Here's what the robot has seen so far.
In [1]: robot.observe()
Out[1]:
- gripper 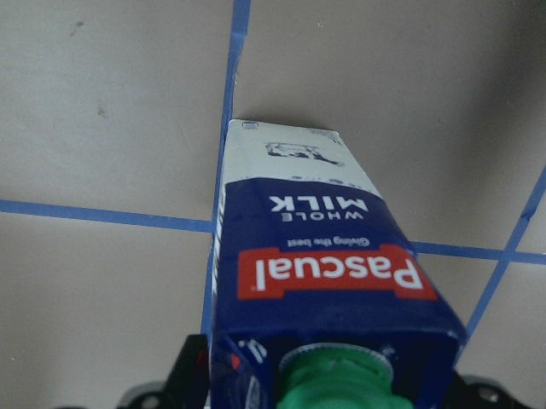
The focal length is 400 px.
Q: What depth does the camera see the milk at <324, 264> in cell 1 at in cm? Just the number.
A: 12
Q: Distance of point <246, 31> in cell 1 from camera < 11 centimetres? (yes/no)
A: no
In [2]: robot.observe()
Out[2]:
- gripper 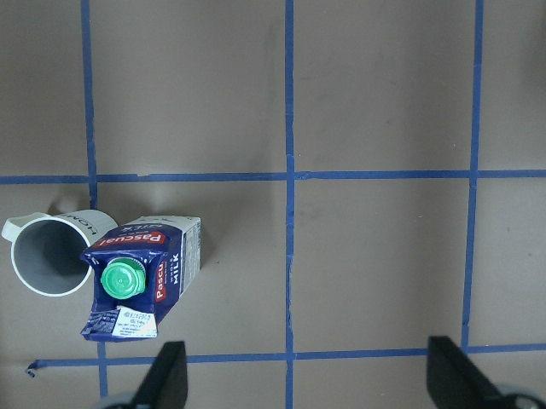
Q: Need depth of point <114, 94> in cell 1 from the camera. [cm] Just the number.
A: 25
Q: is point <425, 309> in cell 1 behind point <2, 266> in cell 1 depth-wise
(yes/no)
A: no
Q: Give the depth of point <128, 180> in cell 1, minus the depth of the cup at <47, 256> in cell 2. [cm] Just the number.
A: -18
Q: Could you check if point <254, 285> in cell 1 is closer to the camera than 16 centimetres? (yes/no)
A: yes
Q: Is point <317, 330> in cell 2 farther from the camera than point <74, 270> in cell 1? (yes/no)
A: yes
